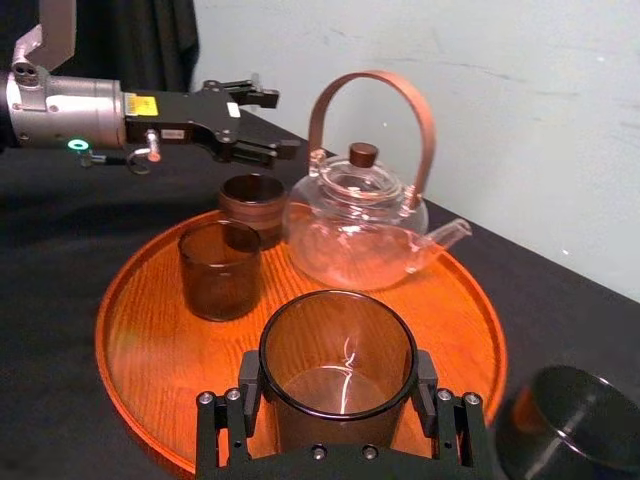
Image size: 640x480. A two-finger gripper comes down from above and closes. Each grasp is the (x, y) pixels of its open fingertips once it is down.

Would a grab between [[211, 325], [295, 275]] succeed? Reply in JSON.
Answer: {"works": false, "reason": "slips"}

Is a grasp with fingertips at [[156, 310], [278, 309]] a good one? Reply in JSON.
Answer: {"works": false, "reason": "slips"}

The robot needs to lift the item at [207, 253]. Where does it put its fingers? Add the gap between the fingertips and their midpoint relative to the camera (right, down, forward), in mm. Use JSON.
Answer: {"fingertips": [[167, 272], [272, 265]], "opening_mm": 87, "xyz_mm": [-86, 19, 337]}

